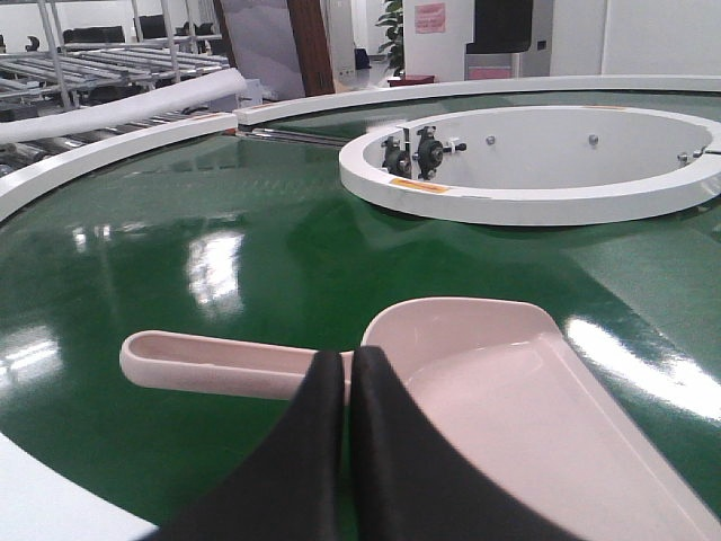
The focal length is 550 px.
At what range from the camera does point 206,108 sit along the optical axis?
1.867m

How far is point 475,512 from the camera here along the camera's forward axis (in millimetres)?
63

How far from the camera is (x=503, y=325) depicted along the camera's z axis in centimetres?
41.7

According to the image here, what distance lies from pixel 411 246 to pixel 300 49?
5.016ft

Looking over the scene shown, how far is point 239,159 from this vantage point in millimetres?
1089

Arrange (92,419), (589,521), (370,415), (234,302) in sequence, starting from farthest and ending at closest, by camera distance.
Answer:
1. (234,302)
2. (92,419)
3. (589,521)
4. (370,415)

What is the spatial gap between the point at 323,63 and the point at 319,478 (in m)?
2.065

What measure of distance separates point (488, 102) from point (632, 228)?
98.6 centimetres

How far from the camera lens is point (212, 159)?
43.57 inches

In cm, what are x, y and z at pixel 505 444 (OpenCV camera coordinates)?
(9.3, 11.7, 32.7)

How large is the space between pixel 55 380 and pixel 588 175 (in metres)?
1.012

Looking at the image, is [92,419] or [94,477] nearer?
[94,477]

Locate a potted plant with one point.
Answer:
(394, 28)

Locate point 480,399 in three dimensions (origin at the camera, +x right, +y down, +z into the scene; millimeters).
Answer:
(89, 102, 366)

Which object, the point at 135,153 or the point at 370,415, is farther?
the point at 135,153

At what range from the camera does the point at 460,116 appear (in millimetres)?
1144

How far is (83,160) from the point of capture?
1036mm

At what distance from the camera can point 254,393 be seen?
0.287m

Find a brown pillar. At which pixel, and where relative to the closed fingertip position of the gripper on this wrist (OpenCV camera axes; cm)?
(310,45), offset (-12.4, -73.3, 184.9)
